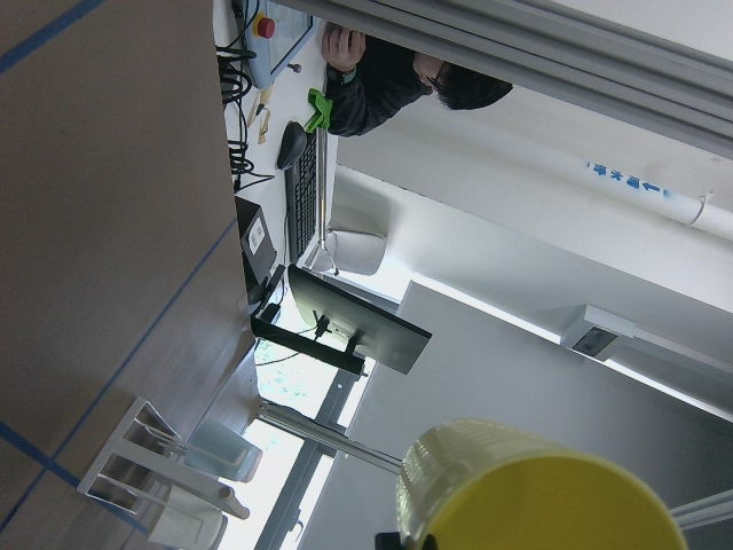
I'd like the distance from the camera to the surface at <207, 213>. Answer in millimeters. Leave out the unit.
704
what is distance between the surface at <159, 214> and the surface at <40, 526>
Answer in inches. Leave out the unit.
15.0
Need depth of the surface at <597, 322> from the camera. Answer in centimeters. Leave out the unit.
249.0
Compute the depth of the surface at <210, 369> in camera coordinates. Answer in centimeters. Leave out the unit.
95.4
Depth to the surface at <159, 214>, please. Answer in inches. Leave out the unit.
23.4
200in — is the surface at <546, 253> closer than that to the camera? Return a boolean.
True
